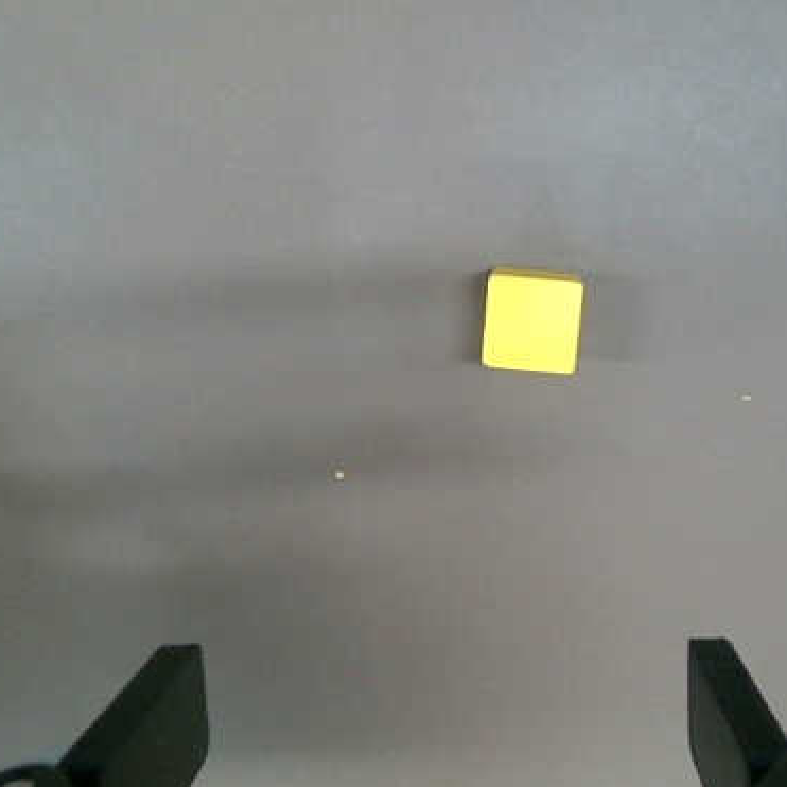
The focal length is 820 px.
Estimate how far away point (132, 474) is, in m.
0.508
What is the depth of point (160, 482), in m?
0.508
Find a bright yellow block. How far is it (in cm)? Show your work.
Pixel: (531, 327)
Endpoints: (527, 369), (537, 269)
Span in pixels = sqrt((537 - 527)^2 + (369 - 269)^2) = 100 px
True span: about 5.3 cm
Distance = focal length * true span / span in pixels = 820 * 5.3 / 100 = 43.5 cm
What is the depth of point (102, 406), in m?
0.499
